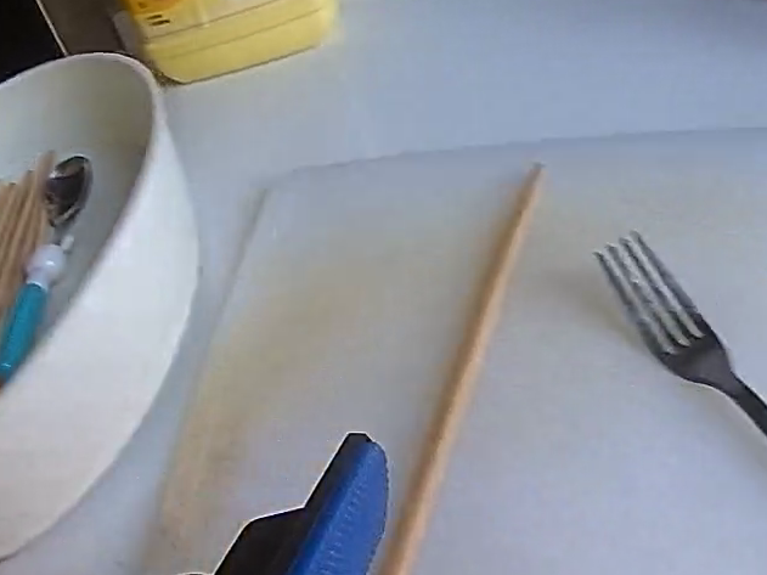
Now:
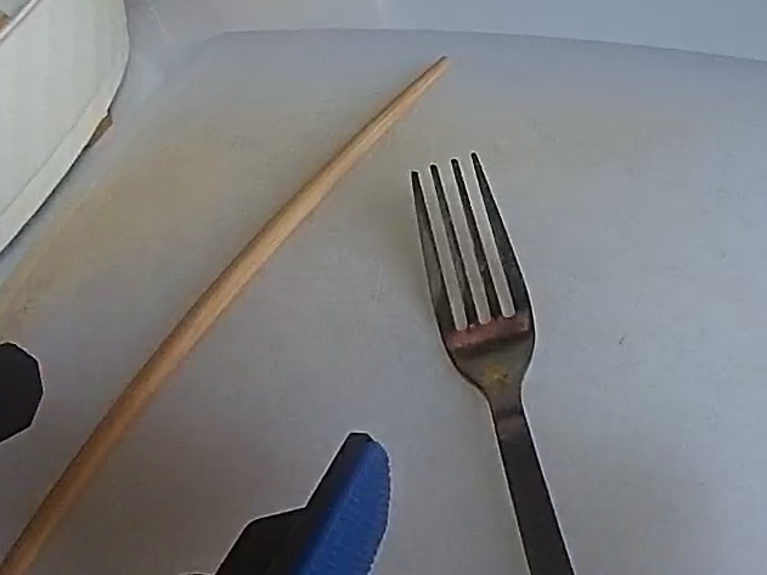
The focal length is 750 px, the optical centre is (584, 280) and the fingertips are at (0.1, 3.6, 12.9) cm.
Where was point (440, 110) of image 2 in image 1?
[560, 206]
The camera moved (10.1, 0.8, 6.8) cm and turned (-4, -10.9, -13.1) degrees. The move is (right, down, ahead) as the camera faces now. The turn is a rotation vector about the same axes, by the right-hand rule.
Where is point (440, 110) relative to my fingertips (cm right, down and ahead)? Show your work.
Match in image 1: (560, 206)
Lens distortion: small
With the camera's turn undone = (560, 206) rotated by (4, 10.9, 13.1) degrees = (727, 164)
Disparity in x = 727 − 440 = 287 px
Pixels from centre = 727 − 584 = 143 px
Depth = (focal length × move right − pixels from centre × move ahead) / disparity = (750 × 10.1 − 143 × 6.8) / 287 = (7575 − 972.4) / 287 = 6602.6 / 287 = 23.0 cm
Right of the camera ≈ -4.6 cm
Down from the camera ≈ -5.4 cm
From the fingertips = (right, down, depth) − fingertips = (-4.6, -5.4, 23.0) − (0.1, 3.6, 12.9) = (-4.7, -9.0, 10.1) cm
If I closed now, would that point be between the fingertips? no
